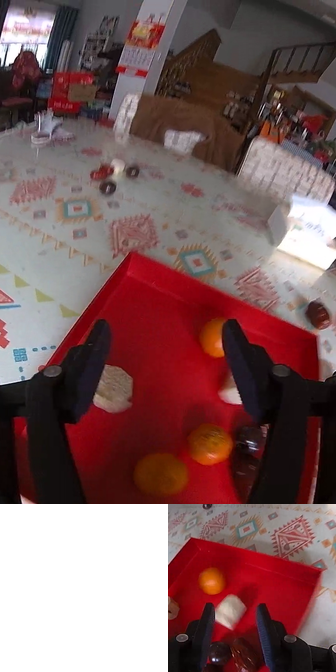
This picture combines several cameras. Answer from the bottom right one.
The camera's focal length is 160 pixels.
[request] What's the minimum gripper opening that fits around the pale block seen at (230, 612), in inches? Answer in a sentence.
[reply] Edge to edge, the pale block seen at (230, 612) spans 1.2 in.
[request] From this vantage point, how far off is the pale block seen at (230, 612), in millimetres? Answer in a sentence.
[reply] Relative to the camera, the pale block seen at (230, 612) sits at a depth of 177 mm.
